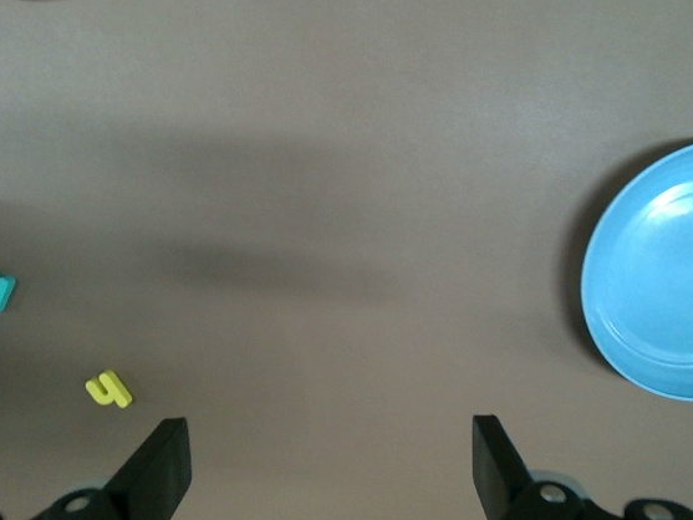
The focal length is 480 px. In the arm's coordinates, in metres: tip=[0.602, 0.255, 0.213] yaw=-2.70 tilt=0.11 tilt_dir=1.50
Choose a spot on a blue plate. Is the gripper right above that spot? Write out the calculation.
Blue plate: pixel (672, 258)
Going straight down, the gripper lands at: (361, 267)
Gap right in the image ~ 0.235 m
Gap up in the image ~ 0.007 m
Image right, in the arm's axes = (cos(yaw), sin(yaw)) = (cos(-2.70), sin(-2.70)) = (-0.904, -0.427)
Image up, in the arm's axes = (-sin(yaw), cos(yaw)) = (0.427, -0.904)
Move = gap right * image right + gap up * image up = 0.235 * (-0.904, -0.427) + 0.007 * (0.427, -0.904) = (-0.209, -0.107) m
Target = tip + move = (0.602, 0.255) + (-0.209, -0.107) = (0.393, 0.148) m
Length of the move = sqrt((-0.209)**2 + (-0.107)**2) = 0.235 m
Lined up (within 0.02 m)? 0.235 >= 0.02, so no
